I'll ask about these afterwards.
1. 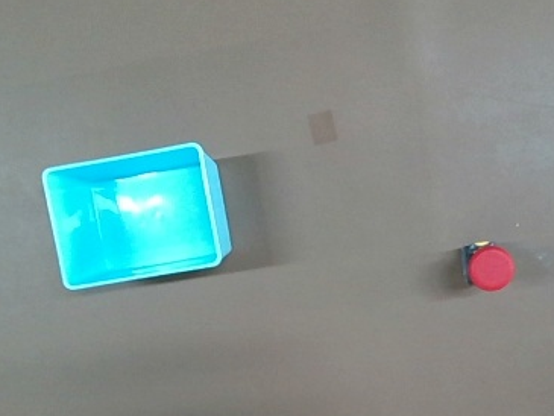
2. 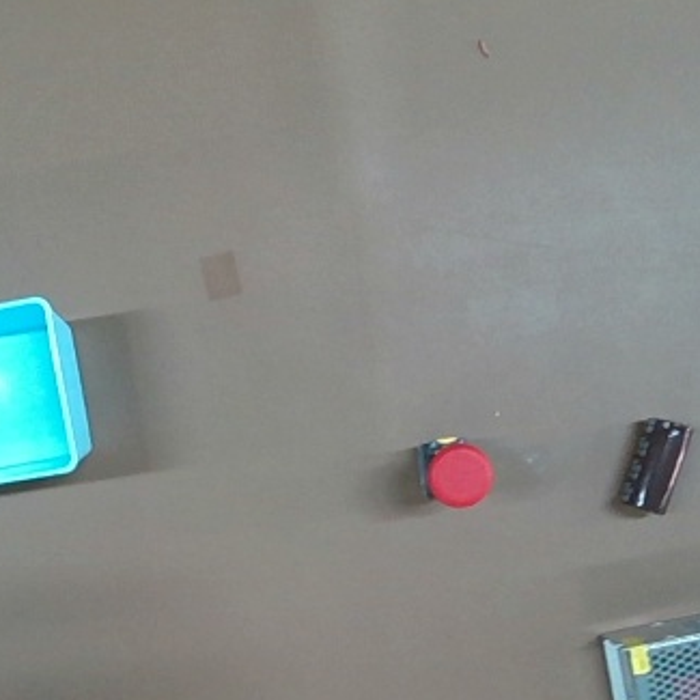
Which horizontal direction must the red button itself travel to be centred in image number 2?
left
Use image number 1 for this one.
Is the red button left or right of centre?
right
